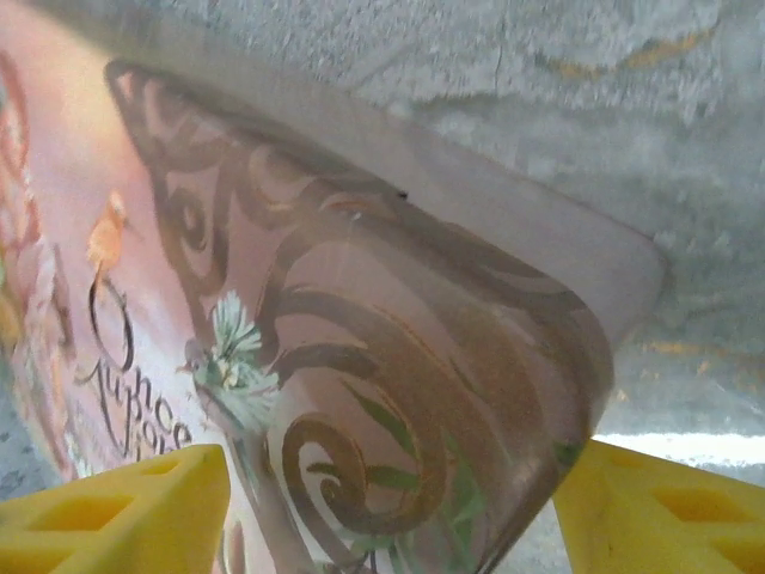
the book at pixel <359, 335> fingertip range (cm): 3.0
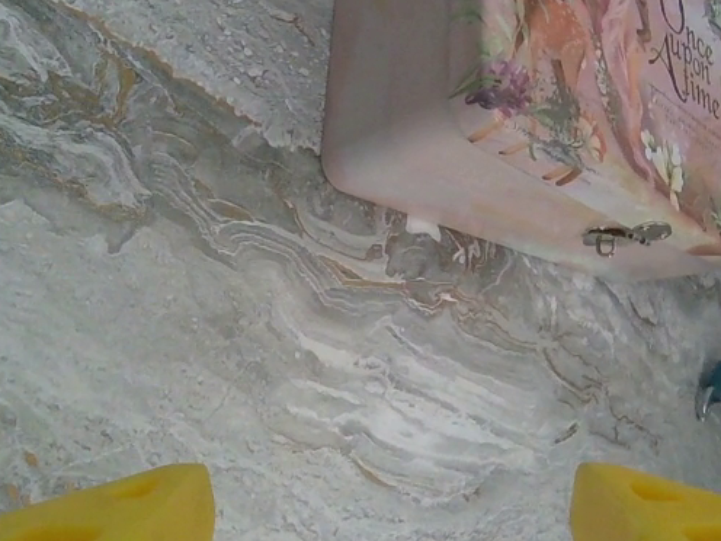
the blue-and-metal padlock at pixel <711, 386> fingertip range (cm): 44.1
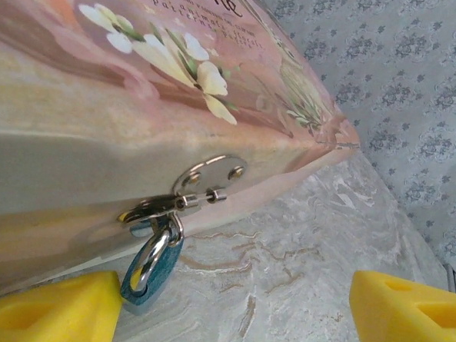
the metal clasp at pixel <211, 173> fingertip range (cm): 3.8
